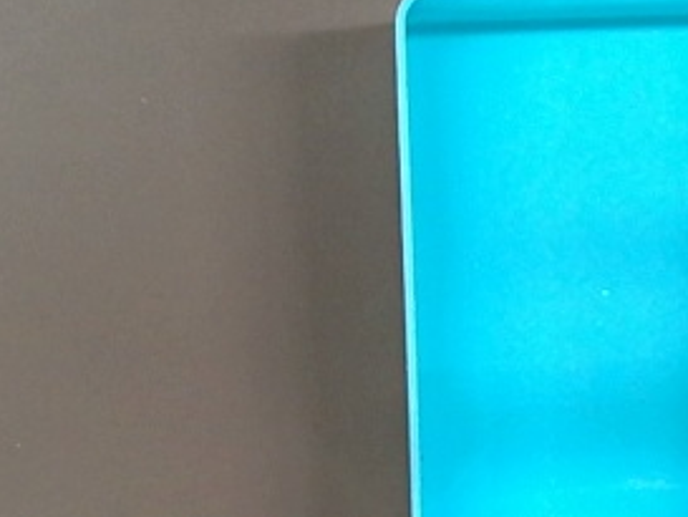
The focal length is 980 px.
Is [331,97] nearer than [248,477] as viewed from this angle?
Yes

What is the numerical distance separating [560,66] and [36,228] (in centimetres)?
28.9

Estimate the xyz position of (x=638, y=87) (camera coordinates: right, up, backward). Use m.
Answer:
(0.157, 0.090, -0.529)

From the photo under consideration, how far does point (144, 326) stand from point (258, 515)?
129mm

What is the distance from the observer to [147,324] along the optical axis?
0.542 metres

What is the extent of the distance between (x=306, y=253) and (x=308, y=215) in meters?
0.020

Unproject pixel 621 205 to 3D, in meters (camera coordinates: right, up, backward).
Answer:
(0.153, 0.028, -0.541)

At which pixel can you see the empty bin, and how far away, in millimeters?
(661, 293), 551 millimeters

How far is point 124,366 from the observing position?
0.545 meters

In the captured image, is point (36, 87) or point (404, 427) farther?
point (404, 427)

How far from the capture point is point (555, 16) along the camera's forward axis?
0.509 meters

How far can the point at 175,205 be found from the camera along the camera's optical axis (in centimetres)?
53.1

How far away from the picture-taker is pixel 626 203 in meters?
0.541

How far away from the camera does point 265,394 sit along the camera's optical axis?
0.551 metres

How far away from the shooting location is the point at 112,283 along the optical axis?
1.763ft

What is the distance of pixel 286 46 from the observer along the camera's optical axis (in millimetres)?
520

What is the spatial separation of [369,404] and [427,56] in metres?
0.192

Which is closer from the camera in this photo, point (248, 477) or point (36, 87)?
point (36, 87)
